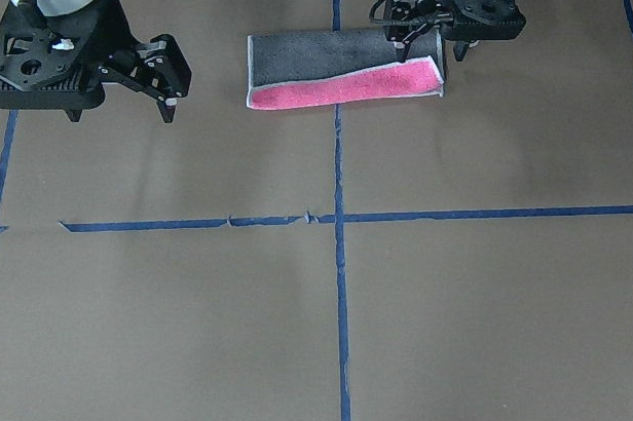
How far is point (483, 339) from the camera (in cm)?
78.3
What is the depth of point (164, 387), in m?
0.752
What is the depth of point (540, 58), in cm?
93.5
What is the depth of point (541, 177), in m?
0.873
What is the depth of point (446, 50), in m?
0.915
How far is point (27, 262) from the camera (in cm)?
79.5
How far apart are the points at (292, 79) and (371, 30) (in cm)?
12.1
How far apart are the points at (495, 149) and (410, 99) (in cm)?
12.4
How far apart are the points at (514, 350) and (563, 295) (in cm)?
8.7
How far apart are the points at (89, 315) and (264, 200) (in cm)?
22.6
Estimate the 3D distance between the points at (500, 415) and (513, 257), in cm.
17.3
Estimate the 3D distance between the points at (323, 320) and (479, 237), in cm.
20.4
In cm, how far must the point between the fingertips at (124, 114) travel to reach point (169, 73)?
10.2
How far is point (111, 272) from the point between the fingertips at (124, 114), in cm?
20.3
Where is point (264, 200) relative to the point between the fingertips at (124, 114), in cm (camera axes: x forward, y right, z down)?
13.5, 11.6, 9.9
